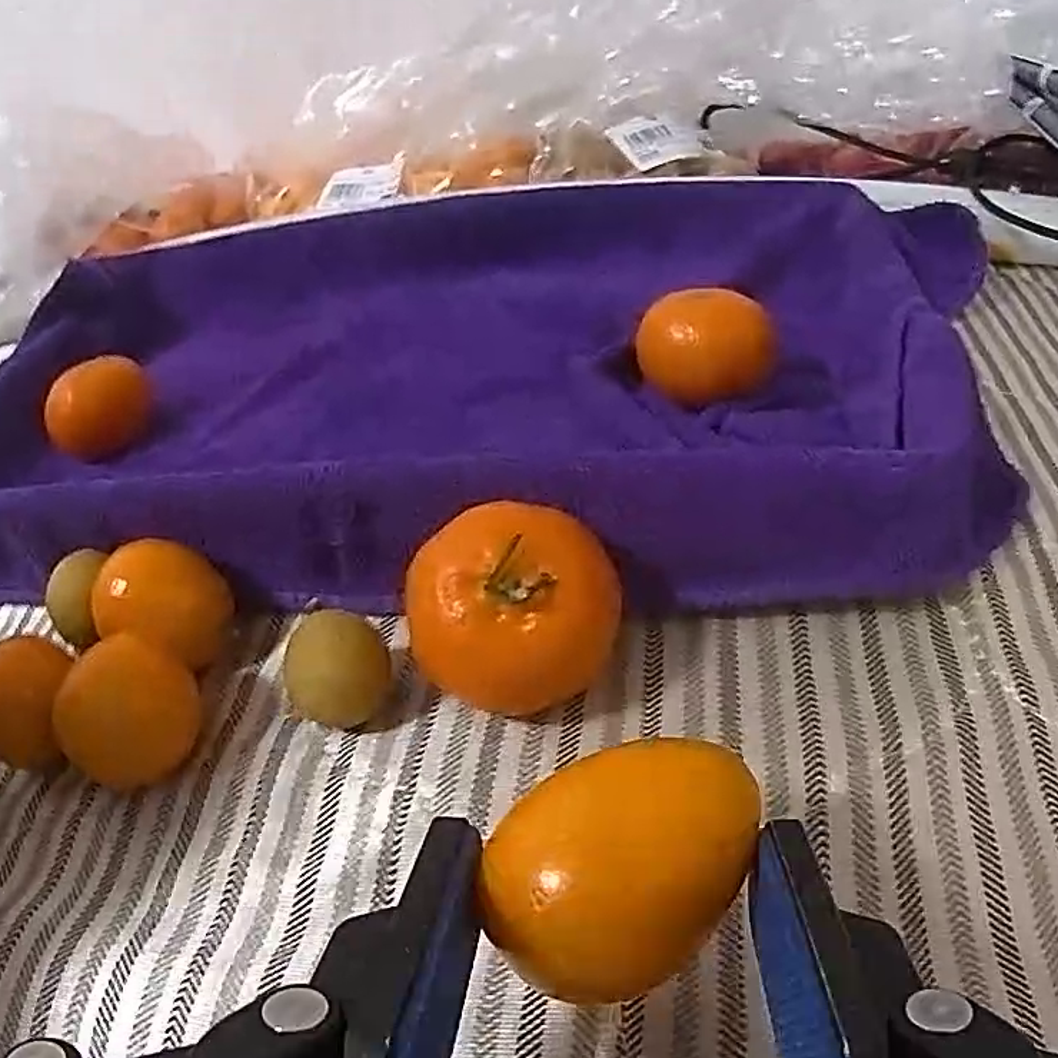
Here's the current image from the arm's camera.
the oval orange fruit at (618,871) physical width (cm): 4.1
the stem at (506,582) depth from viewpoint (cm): 15.9
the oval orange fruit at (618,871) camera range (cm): 10.2
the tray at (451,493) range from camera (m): 0.184
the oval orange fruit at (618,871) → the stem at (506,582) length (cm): 7.1
